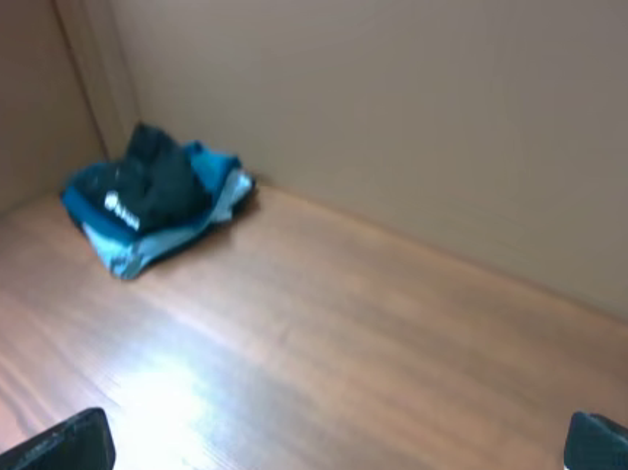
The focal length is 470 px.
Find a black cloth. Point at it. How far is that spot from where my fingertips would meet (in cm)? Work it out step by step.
Where the fingertips would meet: pixel (348, 434), depth ≈ 9.5 cm
Black cloth: pixel (144, 188), depth ≈ 83.1 cm
Forward = object depth - fingertip depth = 83.1 - 9.5 = 73.6 cm
Right of the fingertips ≈ -36.0 cm
Down from the fingertips ≈ -16.3 cm
Total distance = sqrt(forward^2 + right^2 + down^2) = sqrt(73.6^2 + (-36.0)^2 + (-16.3)^2) = 83.5 cm
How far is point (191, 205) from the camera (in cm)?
83.8
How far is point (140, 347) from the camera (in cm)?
70.8
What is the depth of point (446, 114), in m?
0.702
